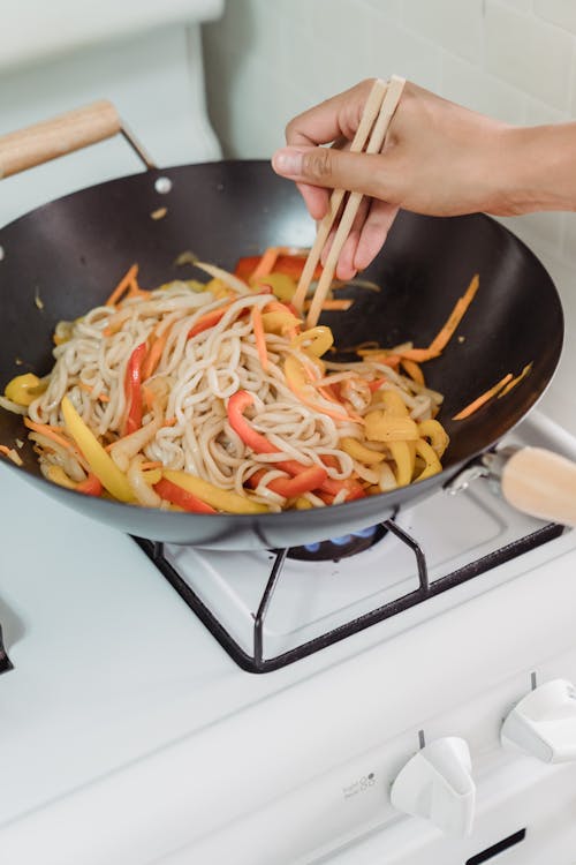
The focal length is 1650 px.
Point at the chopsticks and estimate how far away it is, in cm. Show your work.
Pixel: (376, 133)
Opposite edges: (307, 324), (394, 75)
Span in pixels = √((394 - 307)² + (324 - 75)²) = 264 px
Real span ≈ 17.2 cm
Distance = focal length · real span / span in pixels = 1650 · 17.2 / 264 = 107.5 cm
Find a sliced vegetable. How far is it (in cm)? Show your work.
Pixel: (96, 454)
Opposite edges: (62, 399), (127, 501)
Span in pixels = √((127 - 62)² + (501 - 399)²) = 121 px
Real span ≈ 7.7 cm
Distance = focal length · real span / span in pixels = 1650 · 7.7 / 121 = 105.0 cm
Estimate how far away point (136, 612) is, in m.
1.045
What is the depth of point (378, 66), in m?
1.304
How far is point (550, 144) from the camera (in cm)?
102.5
